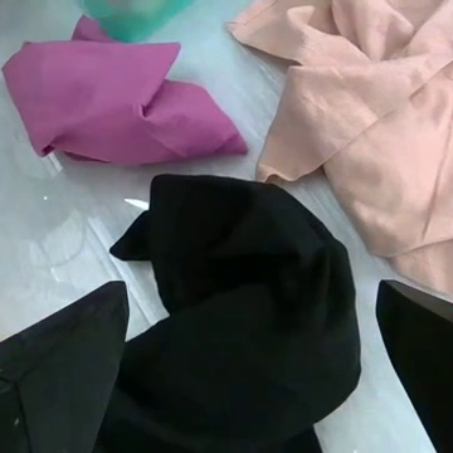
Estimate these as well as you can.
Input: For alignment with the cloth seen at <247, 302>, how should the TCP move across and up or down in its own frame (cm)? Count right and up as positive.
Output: [0.8, -7.0]
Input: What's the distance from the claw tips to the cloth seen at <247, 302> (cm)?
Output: 13.4
